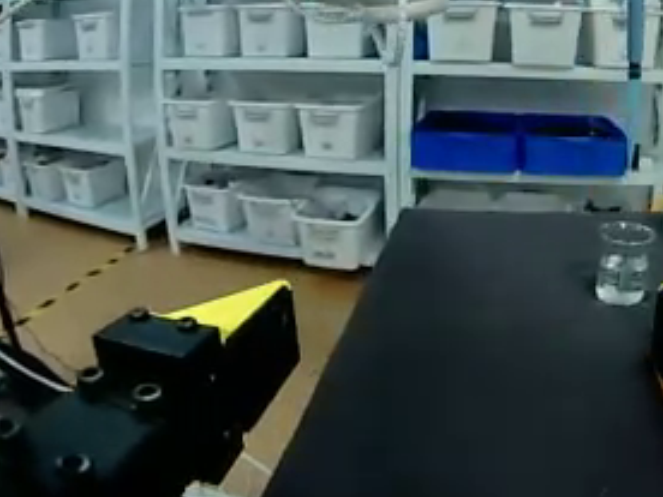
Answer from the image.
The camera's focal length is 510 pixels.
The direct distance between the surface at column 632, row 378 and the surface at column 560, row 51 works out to 1.6 m.
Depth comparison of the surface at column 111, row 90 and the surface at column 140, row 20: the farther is the surface at column 111, row 90.
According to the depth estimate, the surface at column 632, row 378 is 0.4 m from the camera.
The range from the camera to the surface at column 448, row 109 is 2.4 m.
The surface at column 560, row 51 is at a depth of 1.6 m.
